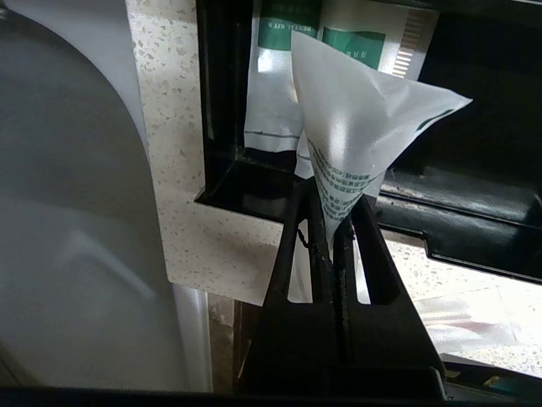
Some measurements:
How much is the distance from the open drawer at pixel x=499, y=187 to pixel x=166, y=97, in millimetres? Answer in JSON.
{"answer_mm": 204}
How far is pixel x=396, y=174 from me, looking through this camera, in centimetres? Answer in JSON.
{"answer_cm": 21.6}
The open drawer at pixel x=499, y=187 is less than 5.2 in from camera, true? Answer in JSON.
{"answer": false}
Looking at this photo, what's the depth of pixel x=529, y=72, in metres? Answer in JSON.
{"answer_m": 0.165}
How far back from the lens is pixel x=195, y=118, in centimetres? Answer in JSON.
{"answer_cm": 23.7}
